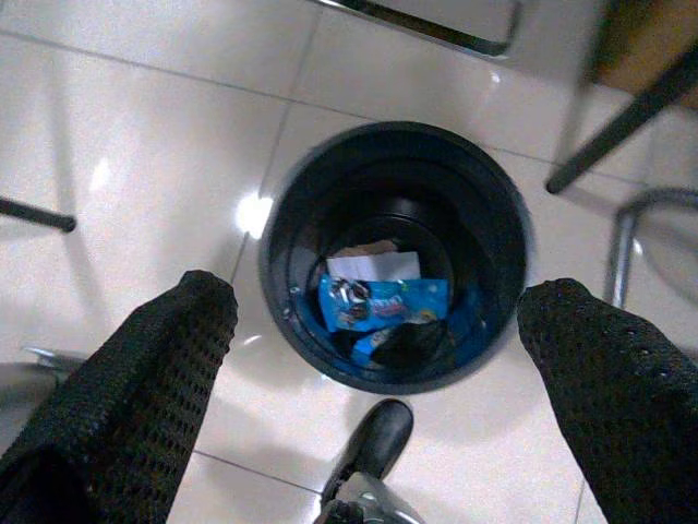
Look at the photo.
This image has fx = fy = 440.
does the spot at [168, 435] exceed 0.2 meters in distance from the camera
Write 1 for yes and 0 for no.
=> 0
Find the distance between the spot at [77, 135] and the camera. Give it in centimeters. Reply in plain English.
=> From where the picture was taken, the spot at [77, 135] is about 68.1 centimeters away.
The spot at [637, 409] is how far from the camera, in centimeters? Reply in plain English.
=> Along the camera's viewing axis, the spot at [637, 409] is 6.3 centimeters out.
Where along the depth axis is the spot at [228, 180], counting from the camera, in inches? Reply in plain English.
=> The range from the camera to the spot at [228, 180] is 25.9 inches.
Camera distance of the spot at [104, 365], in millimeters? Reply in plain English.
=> The distance from the camera to the spot at [104, 365] is 65 millimeters.
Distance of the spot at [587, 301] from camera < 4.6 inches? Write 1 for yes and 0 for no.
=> 1
